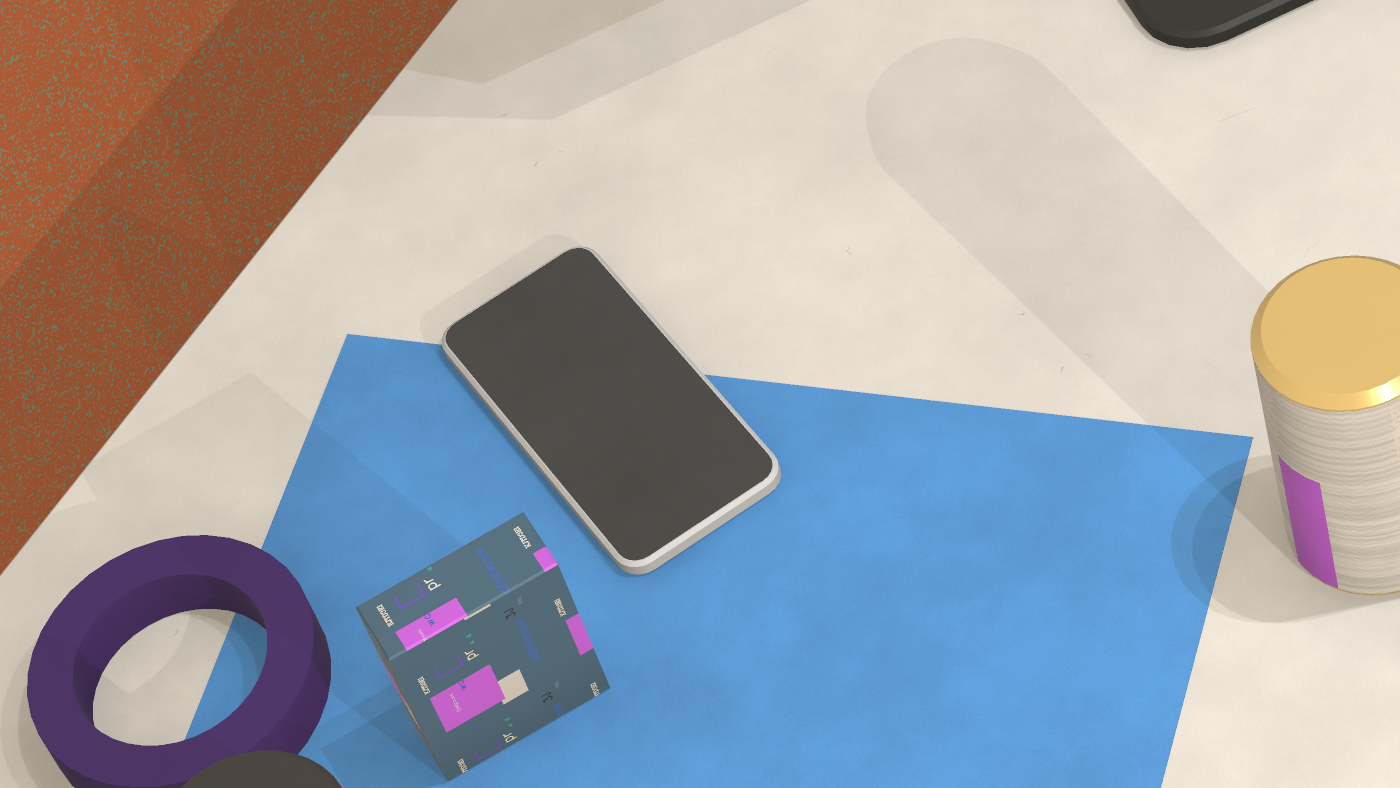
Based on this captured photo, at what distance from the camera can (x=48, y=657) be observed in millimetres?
1683

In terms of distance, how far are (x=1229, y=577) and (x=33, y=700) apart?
448mm

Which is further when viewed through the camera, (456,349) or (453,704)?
(456,349)

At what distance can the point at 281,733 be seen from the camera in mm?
1647

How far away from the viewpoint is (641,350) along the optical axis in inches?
68.10

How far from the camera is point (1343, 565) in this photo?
1.588 metres

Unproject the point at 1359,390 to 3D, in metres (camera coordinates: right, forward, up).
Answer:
(0.223, 1.508, 0.001)

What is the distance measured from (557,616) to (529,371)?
15.9 cm

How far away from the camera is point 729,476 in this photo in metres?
1.685

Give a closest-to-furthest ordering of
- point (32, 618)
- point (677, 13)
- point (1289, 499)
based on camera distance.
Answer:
1. point (1289, 499)
2. point (32, 618)
3. point (677, 13)

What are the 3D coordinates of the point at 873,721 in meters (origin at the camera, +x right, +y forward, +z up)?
(0.063, 1.617, -0.119)

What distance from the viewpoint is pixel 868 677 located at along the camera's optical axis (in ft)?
5.342

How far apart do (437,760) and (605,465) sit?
0.142 metres

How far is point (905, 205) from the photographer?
175.6 cm

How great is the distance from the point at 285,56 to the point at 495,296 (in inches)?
12.20

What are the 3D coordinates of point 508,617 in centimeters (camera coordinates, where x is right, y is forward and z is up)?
(-6.8, 159.1, -8.0)

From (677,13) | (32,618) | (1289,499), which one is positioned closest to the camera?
(1289,499)

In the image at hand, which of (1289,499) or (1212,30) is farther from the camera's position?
(1212,30)

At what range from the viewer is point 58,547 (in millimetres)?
1745

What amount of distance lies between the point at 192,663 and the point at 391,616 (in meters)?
0.142

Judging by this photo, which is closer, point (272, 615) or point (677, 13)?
point (272, 615)

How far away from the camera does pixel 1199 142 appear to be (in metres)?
1.743

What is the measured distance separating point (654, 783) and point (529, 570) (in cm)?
9.7
